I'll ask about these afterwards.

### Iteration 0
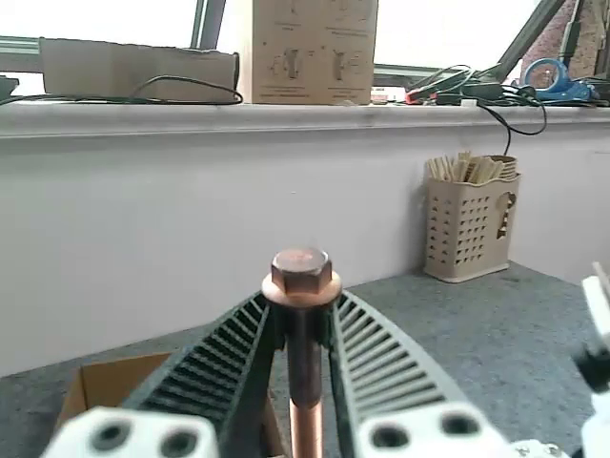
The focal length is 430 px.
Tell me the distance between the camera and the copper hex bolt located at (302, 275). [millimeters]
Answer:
115 mm
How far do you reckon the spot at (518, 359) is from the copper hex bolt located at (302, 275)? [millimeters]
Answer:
445 mm
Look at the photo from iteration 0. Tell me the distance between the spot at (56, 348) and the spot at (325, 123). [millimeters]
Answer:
398 mm

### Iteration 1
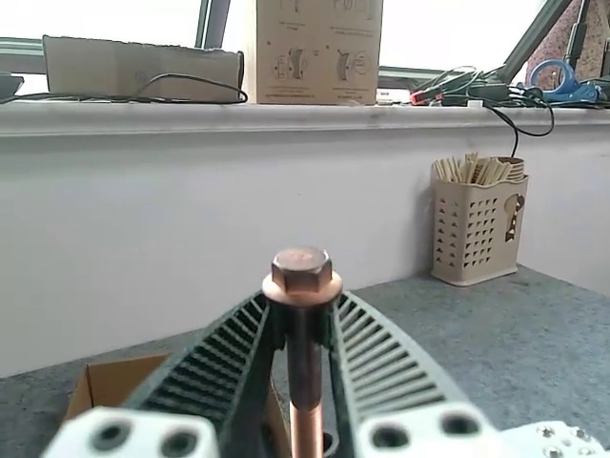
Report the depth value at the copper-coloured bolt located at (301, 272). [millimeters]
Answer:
114 mm
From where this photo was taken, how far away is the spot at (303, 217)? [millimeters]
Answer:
569 mm
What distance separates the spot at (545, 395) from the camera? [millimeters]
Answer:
411 mm
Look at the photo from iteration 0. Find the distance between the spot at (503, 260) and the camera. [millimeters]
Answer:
715 mm
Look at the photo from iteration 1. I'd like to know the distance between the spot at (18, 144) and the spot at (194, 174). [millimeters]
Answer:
165 mm
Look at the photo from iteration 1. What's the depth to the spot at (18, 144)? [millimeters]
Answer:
394 mm
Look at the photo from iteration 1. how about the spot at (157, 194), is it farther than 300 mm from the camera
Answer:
yep
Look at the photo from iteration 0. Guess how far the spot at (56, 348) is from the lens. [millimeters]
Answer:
461 mm
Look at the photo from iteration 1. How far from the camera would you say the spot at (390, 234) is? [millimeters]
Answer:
655 mm
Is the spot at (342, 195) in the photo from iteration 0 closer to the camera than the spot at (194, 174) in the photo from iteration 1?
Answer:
nope
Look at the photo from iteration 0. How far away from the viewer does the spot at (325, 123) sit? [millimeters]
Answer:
542 mm
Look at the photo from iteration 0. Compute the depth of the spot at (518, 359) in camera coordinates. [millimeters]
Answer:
471 mm
